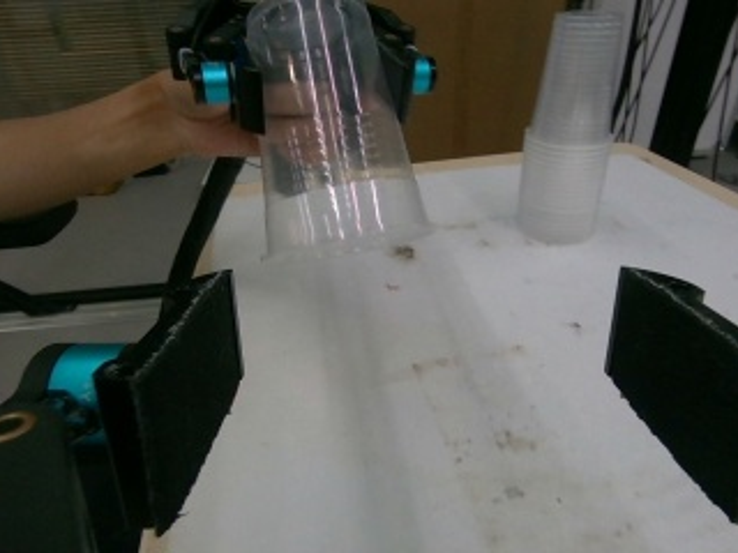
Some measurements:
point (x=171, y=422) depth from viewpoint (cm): 7
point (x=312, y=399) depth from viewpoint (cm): 30
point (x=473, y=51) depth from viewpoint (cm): 173
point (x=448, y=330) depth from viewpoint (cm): 35
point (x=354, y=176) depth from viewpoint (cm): 17
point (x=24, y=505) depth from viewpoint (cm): 5
